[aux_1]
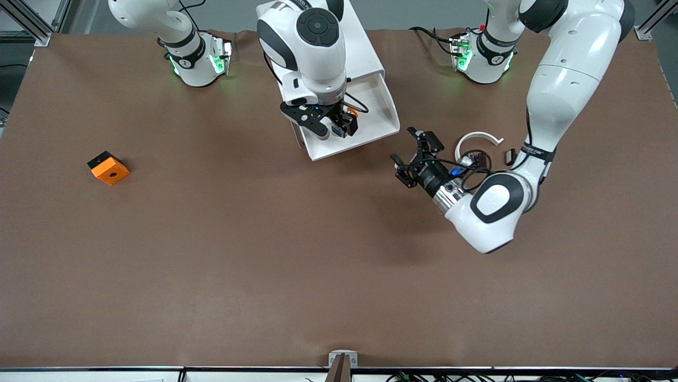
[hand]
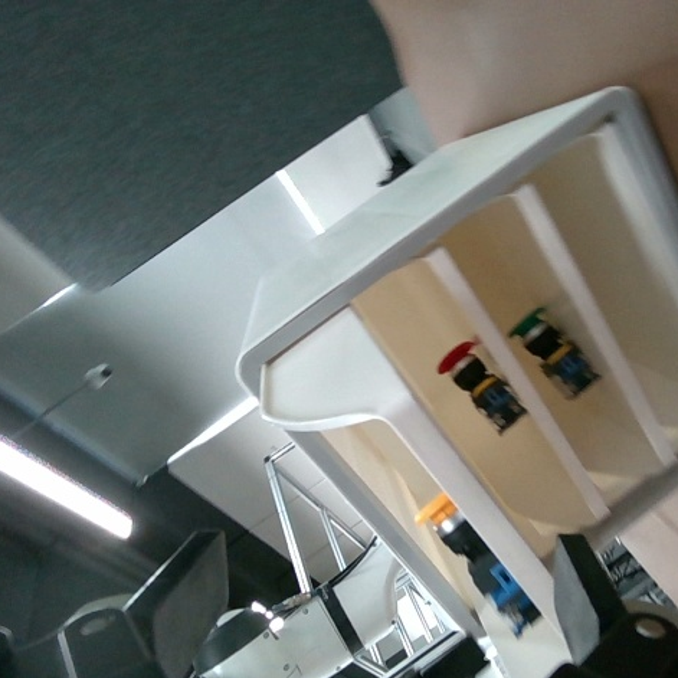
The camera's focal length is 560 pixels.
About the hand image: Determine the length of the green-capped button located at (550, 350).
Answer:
7.8 cm
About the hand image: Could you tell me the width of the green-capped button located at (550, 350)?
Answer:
3.1 cm
